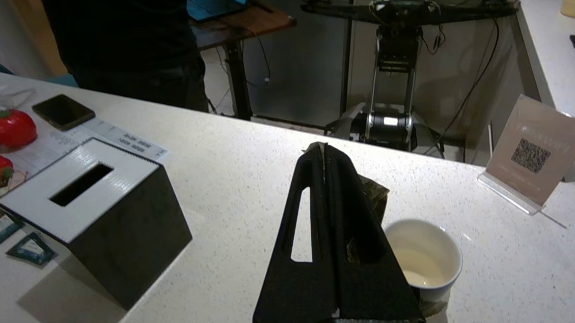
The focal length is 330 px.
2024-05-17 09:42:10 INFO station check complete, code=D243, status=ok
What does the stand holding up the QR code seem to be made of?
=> It looks like clear plastic.
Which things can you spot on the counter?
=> A phone, a slotted box, a cup, a QR code stand, papers and red objects.
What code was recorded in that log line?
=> The recorded code was D243.
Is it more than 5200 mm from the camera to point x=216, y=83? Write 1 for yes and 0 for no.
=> 0
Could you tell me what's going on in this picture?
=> A black gripper reaches over a speckled white counter holding a cup, a box with a slot in its top, a phone and a small stand with a QR code, while a person in dark clothes stands on the far side.
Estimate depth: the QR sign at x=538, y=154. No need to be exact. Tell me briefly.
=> The QR sign at x=538, y=154 sits about 461 mm away.
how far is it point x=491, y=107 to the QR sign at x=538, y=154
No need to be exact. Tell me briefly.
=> It comes to 1015 mm.
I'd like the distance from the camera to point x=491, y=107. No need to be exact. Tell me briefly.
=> 1331 mm.
